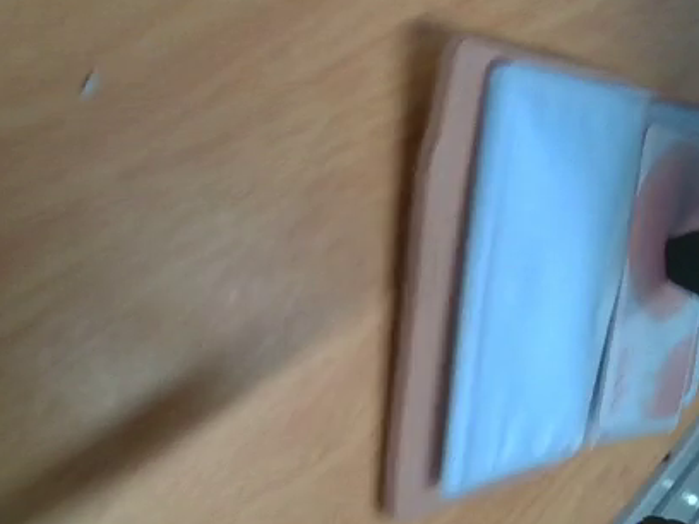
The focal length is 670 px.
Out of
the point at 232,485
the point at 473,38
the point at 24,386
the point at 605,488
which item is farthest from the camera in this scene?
the point at 605,488

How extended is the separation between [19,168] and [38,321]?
2.2 centimetres

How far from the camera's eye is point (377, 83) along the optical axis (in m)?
0.130

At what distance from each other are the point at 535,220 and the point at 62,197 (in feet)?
0.349

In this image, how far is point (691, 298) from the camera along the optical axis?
22.7 cm

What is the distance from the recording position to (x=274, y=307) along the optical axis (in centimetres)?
12.1

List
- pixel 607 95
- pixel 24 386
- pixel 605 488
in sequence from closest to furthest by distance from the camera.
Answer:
pixel 24 386 < pixel 607 95 < pixel 605 488

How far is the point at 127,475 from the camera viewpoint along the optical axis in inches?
4.17

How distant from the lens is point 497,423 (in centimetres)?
16.5

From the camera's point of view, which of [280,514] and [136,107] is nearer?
[136,107]

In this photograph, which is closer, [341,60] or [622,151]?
[341,60]

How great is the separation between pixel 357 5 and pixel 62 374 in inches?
3.20

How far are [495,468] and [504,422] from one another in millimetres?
12

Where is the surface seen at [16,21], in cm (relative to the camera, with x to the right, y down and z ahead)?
(-4.4, -3.1, 8.7)

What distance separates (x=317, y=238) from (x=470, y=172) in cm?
4.1

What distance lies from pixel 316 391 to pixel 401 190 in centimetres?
4.4

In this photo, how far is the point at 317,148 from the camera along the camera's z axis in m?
0.123

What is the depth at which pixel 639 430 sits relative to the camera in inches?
8.78

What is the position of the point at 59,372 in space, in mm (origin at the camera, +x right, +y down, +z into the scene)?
(-43, 16, 96)

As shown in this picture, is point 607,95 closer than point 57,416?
No

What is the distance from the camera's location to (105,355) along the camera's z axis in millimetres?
101

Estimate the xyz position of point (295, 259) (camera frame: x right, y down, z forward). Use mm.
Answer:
(-10, 0, 123)

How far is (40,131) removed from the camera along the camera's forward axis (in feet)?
0.297
